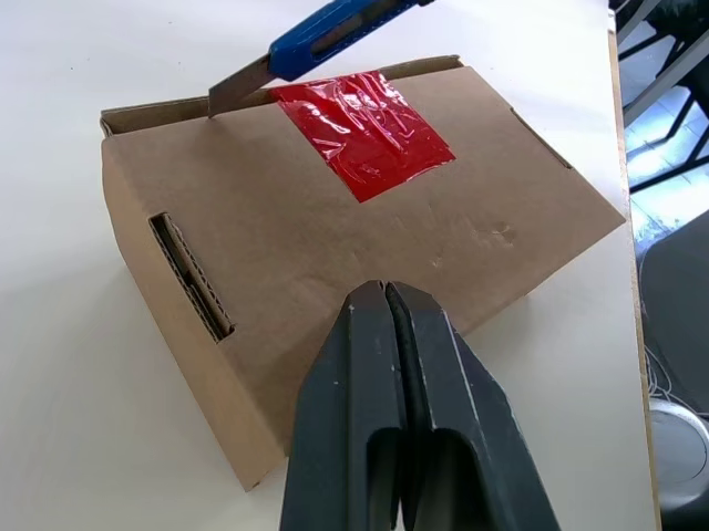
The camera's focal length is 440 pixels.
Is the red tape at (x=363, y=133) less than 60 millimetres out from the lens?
no

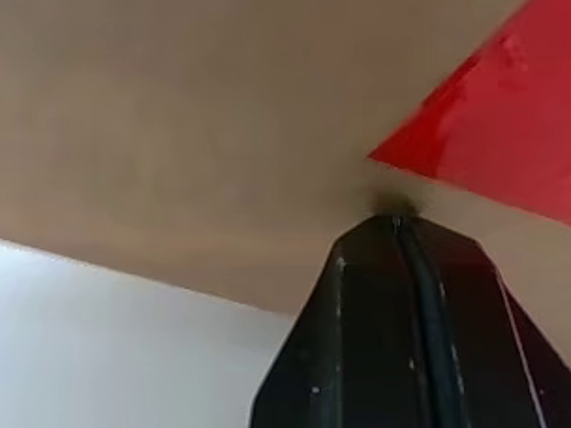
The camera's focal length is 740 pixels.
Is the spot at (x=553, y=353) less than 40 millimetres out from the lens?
no

